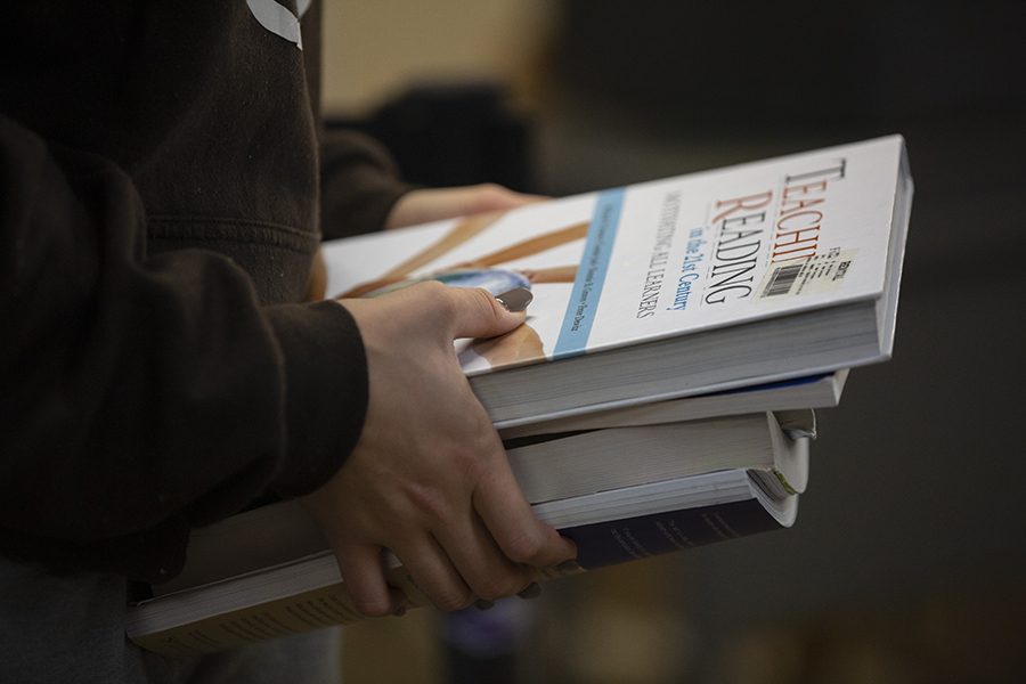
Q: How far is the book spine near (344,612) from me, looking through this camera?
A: Roughly 425 mm from the viewpoint.
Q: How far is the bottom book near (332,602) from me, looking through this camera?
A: Roughly 415 mm from the viewpoint.
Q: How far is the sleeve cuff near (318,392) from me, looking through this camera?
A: Roughly 344 mm from the viewpoint.
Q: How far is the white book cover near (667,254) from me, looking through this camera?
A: Roughly 435 mm from the viewpoint.
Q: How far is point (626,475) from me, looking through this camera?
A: Roughly 387 mm from the viewpoint.
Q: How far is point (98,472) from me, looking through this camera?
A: Roughly 325 mm from the viewpoint.
